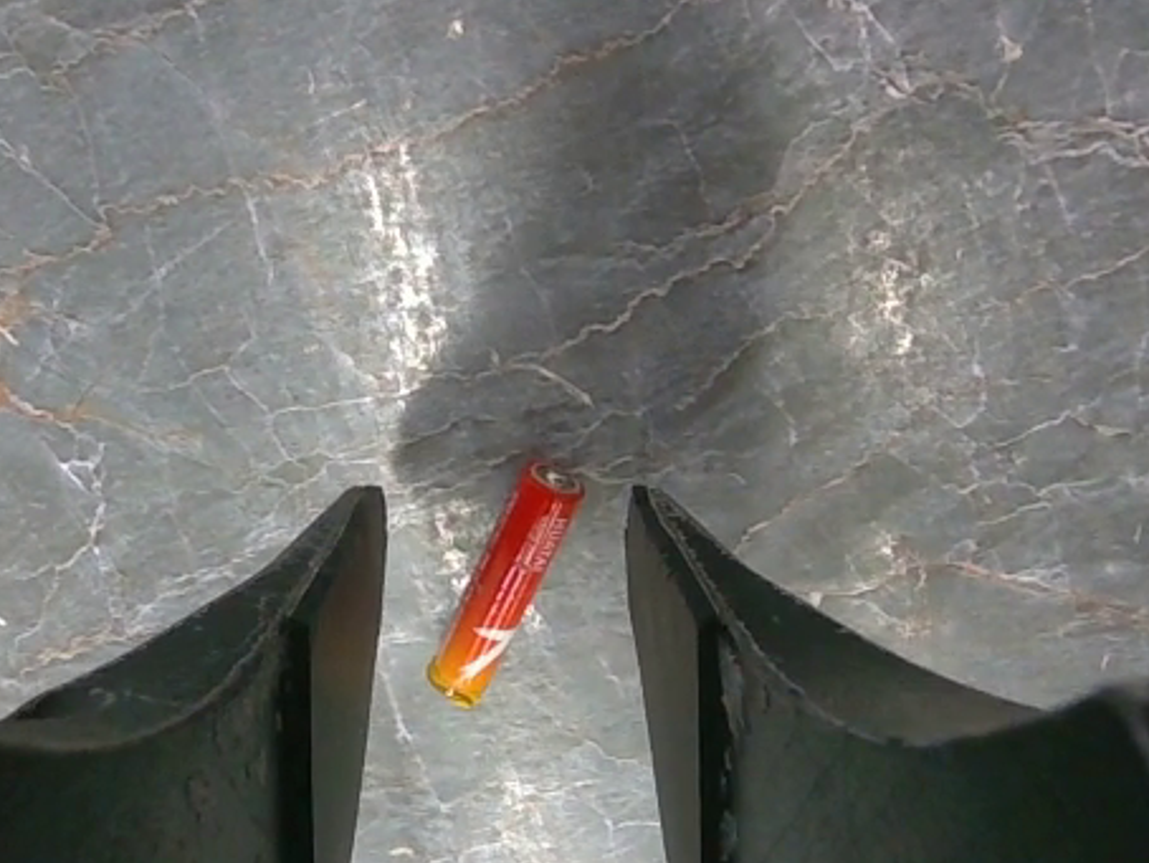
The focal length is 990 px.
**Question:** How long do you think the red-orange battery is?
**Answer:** 0.042 m

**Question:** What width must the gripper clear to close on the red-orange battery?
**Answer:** 0.010 m

